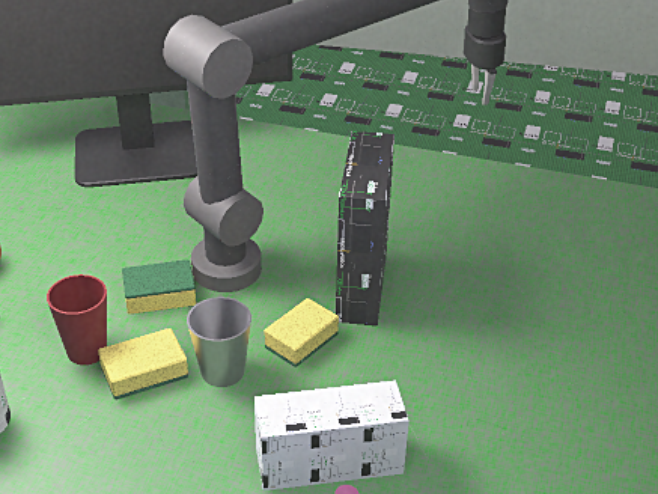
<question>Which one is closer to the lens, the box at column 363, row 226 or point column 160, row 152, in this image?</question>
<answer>box at column 363, row 226</answer>
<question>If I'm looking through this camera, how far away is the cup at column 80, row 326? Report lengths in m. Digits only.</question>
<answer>1.34</answer>
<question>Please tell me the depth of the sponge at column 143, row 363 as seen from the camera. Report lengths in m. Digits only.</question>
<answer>1.35</answer>
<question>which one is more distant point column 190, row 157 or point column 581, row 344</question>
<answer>point column 190, row 157</answer>
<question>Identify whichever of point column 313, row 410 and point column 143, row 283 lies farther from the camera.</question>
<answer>point column 143, row 283</answer>
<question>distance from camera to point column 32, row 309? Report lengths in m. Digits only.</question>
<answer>1.48</answer>
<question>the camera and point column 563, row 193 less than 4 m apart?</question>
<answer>Yes</answer>
